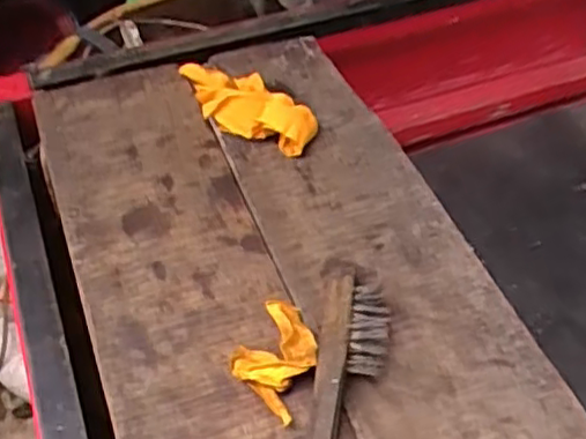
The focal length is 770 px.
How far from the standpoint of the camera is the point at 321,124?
793mm

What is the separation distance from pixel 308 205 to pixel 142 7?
28.83 inches

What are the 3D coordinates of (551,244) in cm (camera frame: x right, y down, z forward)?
(37.7, 3.6, 112.1)

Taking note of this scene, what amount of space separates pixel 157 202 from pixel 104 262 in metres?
0.084

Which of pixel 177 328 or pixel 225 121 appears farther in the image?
pixel 225 121

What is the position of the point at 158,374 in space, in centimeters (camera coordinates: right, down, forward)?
(-10.6, 12.3, 60.7)

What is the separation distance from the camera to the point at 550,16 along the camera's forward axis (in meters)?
1.213

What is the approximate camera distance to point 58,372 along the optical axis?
0.680m

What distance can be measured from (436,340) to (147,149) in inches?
13.58

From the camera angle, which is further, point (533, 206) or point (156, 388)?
point (533, 206)

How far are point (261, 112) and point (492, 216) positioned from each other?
511mm

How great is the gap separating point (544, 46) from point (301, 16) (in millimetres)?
488

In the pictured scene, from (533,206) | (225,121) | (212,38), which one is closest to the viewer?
(225,121)

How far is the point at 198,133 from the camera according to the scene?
30.74 inches

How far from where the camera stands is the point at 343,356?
586 mm

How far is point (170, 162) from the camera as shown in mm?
757

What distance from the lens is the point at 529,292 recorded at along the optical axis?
1.085m

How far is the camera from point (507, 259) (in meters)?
1.106

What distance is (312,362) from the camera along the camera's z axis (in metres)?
0.601

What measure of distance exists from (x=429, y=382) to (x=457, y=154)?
2.236 feet

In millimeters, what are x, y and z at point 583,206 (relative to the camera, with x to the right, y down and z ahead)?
(444, -20, 1178)

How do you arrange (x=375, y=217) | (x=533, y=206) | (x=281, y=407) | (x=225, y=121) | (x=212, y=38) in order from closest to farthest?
(x=281, y=407), (x=375, y=217), (x=225, y=121), (x=212, y=38), (x=533, y=206)

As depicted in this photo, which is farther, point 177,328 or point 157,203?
point 157,203
